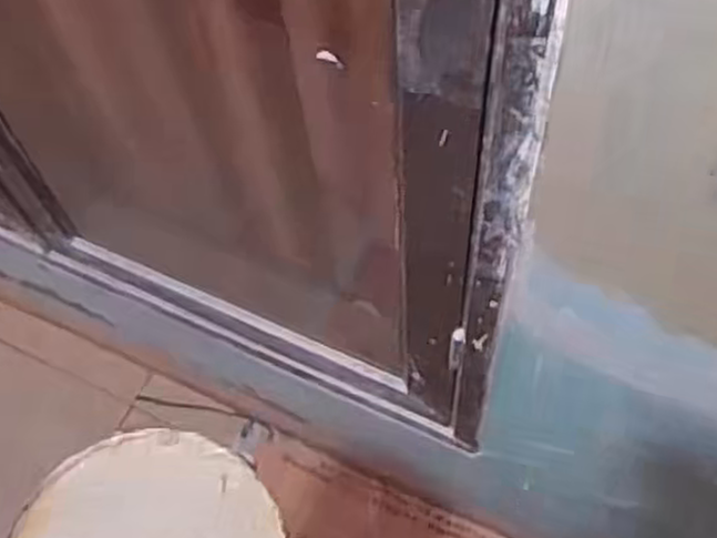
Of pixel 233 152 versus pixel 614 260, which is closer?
pixel 614 260

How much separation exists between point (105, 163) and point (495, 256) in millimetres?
747

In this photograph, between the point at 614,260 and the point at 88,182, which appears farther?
the point at 88,182

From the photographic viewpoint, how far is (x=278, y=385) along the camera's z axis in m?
1.591

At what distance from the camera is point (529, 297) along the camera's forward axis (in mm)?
791

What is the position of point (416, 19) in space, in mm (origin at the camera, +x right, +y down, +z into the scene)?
(38, -165, 567)

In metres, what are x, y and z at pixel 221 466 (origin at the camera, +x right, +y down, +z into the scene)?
(-0.078, 0.112, 0.483)

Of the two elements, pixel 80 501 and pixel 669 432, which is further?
pixel 669 432

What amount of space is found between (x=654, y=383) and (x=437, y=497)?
763 mm

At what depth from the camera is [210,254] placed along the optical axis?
1.470 meters

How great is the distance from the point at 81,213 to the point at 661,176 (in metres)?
0.961

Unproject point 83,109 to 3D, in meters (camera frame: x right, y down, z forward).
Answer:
(-0.393, -0.228, 1.219)

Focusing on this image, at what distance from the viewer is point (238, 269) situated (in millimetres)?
1501

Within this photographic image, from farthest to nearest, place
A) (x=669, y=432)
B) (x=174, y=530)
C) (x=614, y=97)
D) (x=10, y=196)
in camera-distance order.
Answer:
1. (x=10, y=196)
2. (x=669, y=432)
3. (x=614, y=97)
4. (x=174, y=530)

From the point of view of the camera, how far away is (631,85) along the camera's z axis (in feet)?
1.709

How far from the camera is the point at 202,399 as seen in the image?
63.86 inches

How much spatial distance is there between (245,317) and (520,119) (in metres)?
0.752

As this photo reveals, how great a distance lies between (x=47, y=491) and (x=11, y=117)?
789 millimetres

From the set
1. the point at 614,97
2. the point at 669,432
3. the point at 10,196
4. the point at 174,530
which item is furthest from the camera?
the point at 10,196

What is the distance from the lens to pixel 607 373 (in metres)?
0.860

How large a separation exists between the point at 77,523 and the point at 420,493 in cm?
112.0

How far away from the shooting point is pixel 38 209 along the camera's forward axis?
4.138 ft

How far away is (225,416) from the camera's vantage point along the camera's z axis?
1.625m
